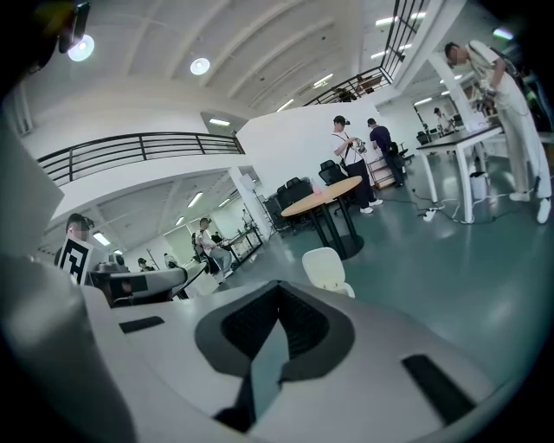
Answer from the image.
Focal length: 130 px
For pixel (360, 125) and pixel (317, 282), whose distance to the camera is larger?
Options: pixel (360, 125) | pixel (317, 282)

pixel (360, 125)

Which is nearer to us in this shot, pixel (162, 157) or the raised bin lid shows at (327, 268)?
Options: pixel (162, 157) | the raised bin lid shows at (327, 268)

the raised bin lid shows at (327, 268)

What depth does the camera see pixel (240, 141) at?
Options: 3.9 meters | 2.2 meters

3.9 meters

does pixel (234, 138) exceed 2 meters in distance from the camera
Options: No | Yes

Yes

So how far away from us is pixel (160, 260) in this picture?
Options: 3.2 meters | 5.3 meters

5.3 meters

distance from camera to pixel (353, 115)?
Options: 2.3 meters | 4.5 meters | 17.3 meters | 8.8 meters

2.3 meters

Compute the norm of the vector from pixel (162, 157) to the raised bin lid shows at (327, 268).
Options: 3.5 meters | 1.2 meters | 6.0 meters | 2.1 meters

3.5 meters

Determine the distance from pixel (353, 115) to pixel (234, 138).
Options: 1.7 meters | 7.9 meters | 3.7 meters | 0.8 meters

3.7 meters

